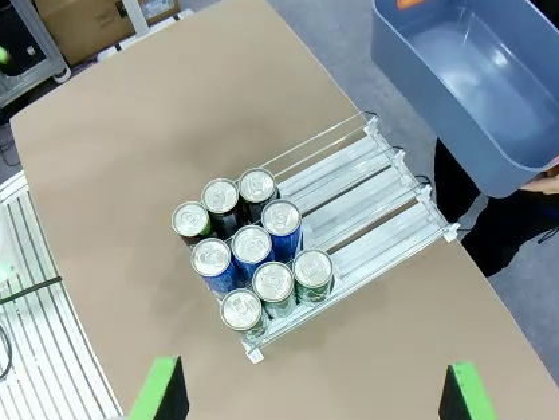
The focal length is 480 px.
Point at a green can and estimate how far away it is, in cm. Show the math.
Location: (311, 266)
Edges: (294, 276), (333, 276)
Span in the image = 333 - 294 = 39 px
Actual span ~ 4.8 cm
Depth = focal length * actual span / span in the image = 480 * 4.8 / 39 = 59.1 cm
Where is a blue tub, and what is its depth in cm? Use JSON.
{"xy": [477, 61], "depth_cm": 58.9}
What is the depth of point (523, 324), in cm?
160.8
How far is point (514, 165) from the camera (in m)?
0.44
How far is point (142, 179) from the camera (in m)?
0.80
